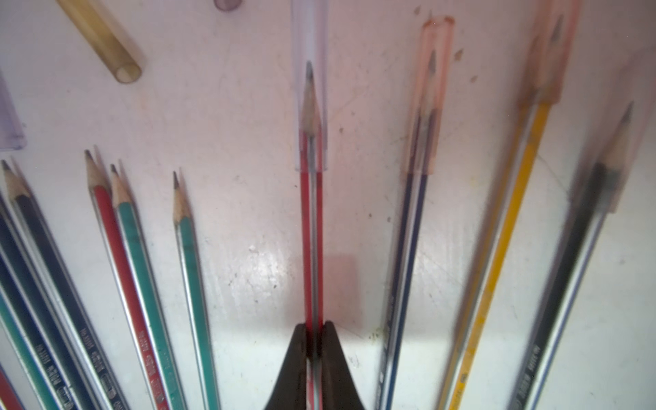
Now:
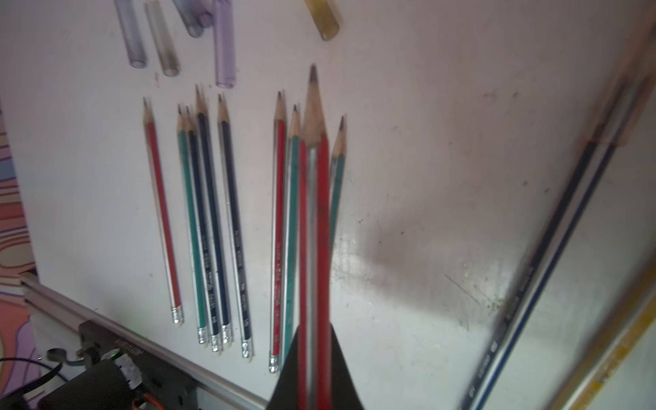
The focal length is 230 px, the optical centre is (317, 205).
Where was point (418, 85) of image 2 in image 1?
[248, 128]
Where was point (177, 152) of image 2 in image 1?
out of view
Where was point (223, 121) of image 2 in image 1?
[20, 195]
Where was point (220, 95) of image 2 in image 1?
[7, 162]
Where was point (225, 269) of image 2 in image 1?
[83, 377]
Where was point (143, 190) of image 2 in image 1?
out of view
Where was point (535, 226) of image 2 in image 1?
[388, 253]
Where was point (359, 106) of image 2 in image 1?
[192, 156]
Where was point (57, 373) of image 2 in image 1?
out of view
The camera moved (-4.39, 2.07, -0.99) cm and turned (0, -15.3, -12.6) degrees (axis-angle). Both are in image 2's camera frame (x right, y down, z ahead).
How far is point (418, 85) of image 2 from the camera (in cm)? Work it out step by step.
Same point in image 1: (248, 128)
Lens distortion: small, but non-square pixels can throw off triangulation
Depth ≈ 11.1 cm
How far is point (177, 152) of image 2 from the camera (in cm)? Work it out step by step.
Same point in image 1: out of view, so can't triangulate
Depth ≈ 18.4 cm
